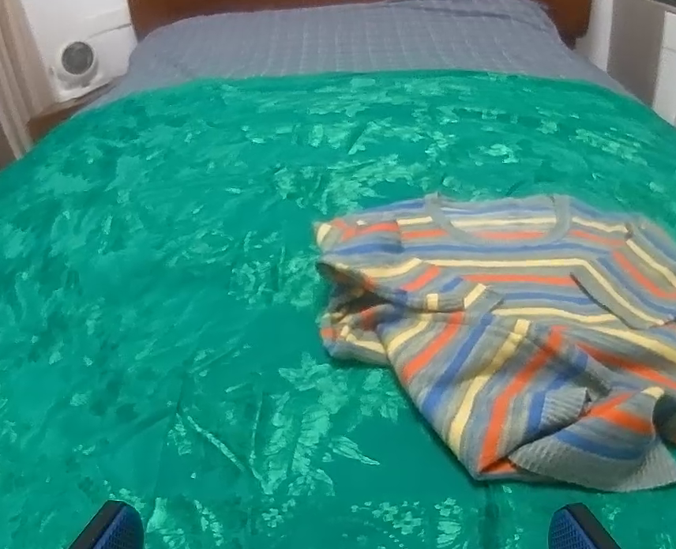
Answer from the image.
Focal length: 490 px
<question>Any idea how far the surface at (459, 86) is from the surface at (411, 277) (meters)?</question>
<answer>About 0.691 m apart.</answer>
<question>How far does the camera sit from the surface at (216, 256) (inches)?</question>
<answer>The camera is 20.2 in from the surface at (216, 256).</answer>
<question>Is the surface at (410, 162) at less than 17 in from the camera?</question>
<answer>No</answer>
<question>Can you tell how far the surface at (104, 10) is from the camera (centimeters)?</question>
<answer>It's 178.3 cm away.</answer>
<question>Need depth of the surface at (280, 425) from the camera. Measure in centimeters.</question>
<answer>It's about 33.0 cm away.</answer>
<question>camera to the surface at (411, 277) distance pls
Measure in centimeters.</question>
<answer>Somewhere near 43.9 cm.</answer>
